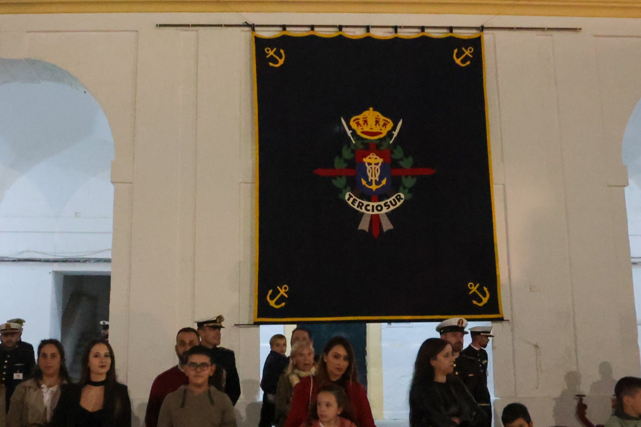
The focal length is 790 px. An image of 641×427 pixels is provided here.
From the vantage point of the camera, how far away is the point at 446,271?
7.03m

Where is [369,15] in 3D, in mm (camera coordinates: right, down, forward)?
(435, -1842, 7502)

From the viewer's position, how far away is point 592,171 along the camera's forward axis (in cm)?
741

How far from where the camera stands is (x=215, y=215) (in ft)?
22.7

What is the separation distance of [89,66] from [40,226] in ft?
14.9

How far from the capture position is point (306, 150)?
714 cm

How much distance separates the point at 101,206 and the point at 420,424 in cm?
743

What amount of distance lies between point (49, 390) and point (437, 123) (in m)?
4.32

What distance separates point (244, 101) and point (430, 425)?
3.54 metres

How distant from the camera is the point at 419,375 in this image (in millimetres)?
4915

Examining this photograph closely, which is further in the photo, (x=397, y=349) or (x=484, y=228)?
(x=397, y=349)

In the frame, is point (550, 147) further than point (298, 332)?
Yes

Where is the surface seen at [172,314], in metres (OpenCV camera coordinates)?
(-1.28, 0.87, 6.70)

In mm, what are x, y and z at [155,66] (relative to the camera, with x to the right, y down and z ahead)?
(-1524, -1350, 7154)

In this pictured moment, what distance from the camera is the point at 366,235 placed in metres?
7.02

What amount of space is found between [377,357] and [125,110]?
570 centimetres

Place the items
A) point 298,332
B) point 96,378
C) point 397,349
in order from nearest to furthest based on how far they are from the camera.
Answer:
point 96,378 → point 298,332 → point 397,349

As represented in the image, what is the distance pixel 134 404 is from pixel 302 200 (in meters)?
2.27

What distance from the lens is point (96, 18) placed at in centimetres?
720

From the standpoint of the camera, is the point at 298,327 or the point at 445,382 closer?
the point at 445,382

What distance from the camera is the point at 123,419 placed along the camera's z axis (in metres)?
4.37

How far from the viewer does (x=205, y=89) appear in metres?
7.15

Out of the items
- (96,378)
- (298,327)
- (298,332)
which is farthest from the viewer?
(298,327)
